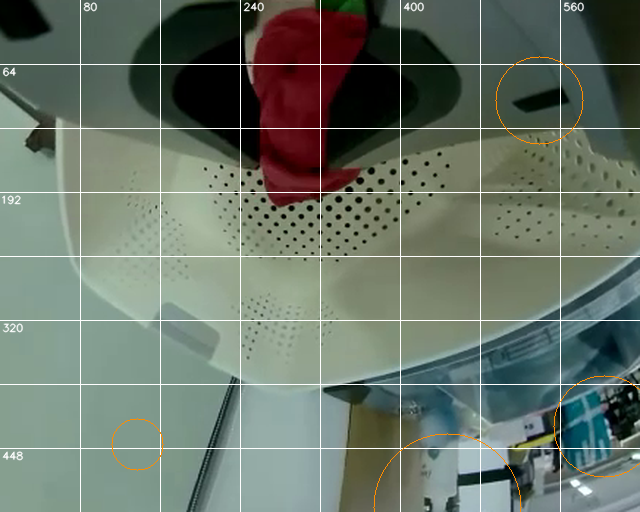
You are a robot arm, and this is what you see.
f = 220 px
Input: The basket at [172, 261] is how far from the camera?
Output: 0.212 m
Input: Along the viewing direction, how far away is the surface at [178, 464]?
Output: 0.223 m
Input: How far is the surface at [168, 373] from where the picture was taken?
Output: 0.304 m
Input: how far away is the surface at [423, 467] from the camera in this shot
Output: 0.210 m
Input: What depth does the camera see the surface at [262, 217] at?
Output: 0.248 m
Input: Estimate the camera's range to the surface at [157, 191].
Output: 0.203 m
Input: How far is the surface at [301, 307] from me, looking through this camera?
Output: 0.288 m
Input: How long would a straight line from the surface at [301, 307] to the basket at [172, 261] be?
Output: 0.171 m
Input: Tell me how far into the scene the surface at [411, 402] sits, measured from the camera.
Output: 0.247 m
